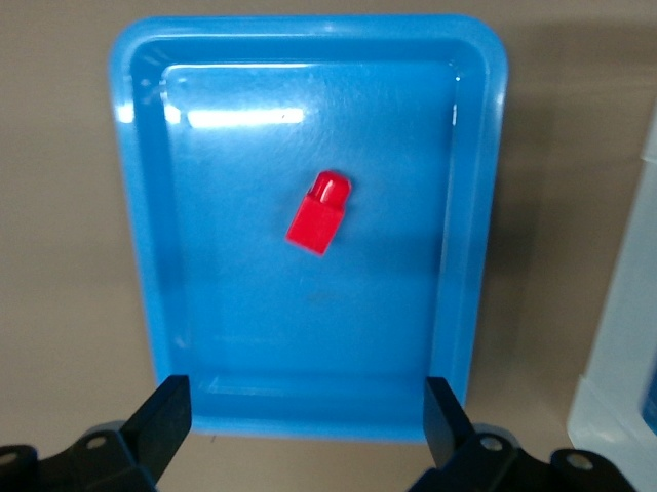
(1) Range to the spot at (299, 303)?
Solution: 34.3 cm
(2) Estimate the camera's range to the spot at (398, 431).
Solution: 34.7 cm
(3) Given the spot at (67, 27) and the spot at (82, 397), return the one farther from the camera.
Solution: the spot at (82, 397)
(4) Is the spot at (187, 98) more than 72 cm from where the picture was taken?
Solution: no
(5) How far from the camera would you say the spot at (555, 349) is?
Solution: 34.6 cm
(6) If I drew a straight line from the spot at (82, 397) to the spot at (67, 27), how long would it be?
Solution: 32.7 cm
